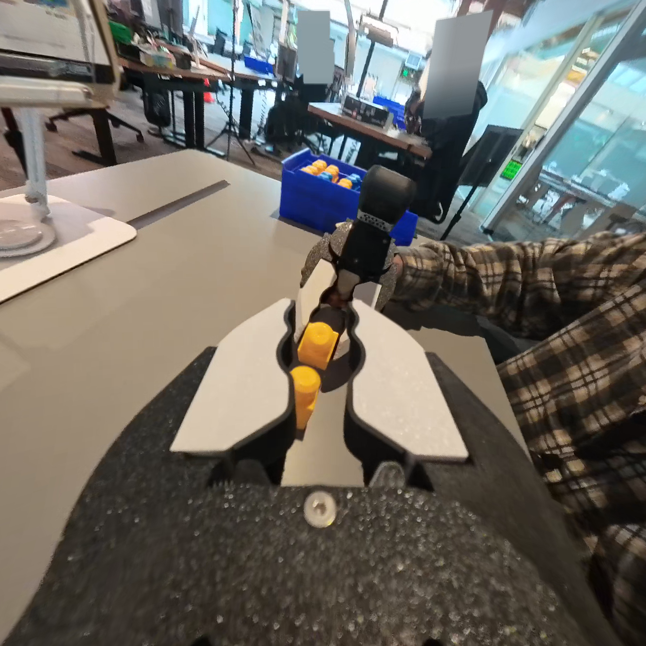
**Question:** If I drew a straight line from pixel (264, 124) to pixel (361, 428), how long would it be?
A: 1862.6 cm
B: 983.6 cm
C: 519.4 cm
D: 3527.0 cm
**Answer:** C

**Question:** If I drew a straight line from pixel (633, 384) to pixel (71, 506), how long would it be?
A: 84.5 cm
B: 51.0 cm
**Answer:** B

**Question:** If I drew a straight line from pixel (582, 10) to pixel (632, 551), how long would it be?
A: 327.4 cm
B: 594.2 cm
C: 1957.7 cm
D: 1078.5 cm
**Answer:** B

**Question:** Compute the depth of pixel (632, 551) in camera coordinates.
A: 8.7 cm
B: 17.2 cm
C: 24.3 cm
D: 12.3 cm
**Answer:** C

**Question:** Depth order question: does pixel (361, 428) come after pixel (417, 61) going away from the camera?
A: Yes
B: No
**Answer:** B

**Question:** Distance from camera: which is greater, pixel (71, 506) or pixel (582, 10)?
A: pixel (71, 506)
B: pixel (582, 10)
**Answer:** B

**Question:** Can you see whether pixel (633, 384) or pixel (264, 124) is farther from the camera?
A: pixel (633, 384)
B: pixel (264, 124)
**Answer:** B

